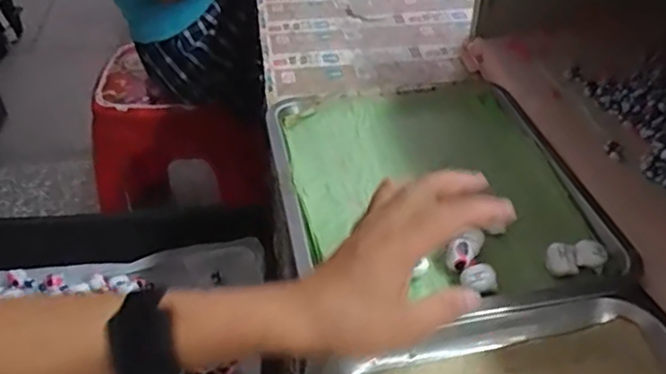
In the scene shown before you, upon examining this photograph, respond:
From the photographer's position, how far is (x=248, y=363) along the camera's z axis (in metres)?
0.678

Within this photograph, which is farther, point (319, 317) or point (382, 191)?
point (382, 191)

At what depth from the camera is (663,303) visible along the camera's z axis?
17.79 inches

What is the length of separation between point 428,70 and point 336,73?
11.0 centimetres

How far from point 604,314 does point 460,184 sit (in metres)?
0.147

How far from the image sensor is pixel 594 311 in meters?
0.444

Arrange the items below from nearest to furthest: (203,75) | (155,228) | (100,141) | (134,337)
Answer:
1. (134,337)
2. (155,228)
3. (203,75)
4. (100,141)

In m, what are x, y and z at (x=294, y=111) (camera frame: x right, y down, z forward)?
(-0.039, -0.078, 0.645)

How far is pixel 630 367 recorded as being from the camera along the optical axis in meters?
0.421

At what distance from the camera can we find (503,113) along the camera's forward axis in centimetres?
63.9

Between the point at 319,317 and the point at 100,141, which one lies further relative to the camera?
the point at 100,141

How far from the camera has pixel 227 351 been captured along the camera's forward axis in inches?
14.05

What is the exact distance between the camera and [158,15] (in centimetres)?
103.9

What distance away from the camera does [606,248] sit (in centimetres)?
48.1

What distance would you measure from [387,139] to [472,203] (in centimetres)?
24.9

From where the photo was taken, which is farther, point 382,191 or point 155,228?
point 155,228

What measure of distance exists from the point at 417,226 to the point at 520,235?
0.590ft

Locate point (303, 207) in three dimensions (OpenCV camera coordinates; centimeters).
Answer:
(-2.5, 1.7, 52.7)

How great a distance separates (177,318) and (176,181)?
1335 millimetres

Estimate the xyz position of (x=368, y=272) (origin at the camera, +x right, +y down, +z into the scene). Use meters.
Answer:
(0.020, 0.050, 0.362)

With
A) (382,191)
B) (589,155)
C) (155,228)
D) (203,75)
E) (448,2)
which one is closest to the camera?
(382,191)

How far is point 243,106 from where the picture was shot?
121.7 cm

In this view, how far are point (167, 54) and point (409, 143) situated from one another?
595 millimetres
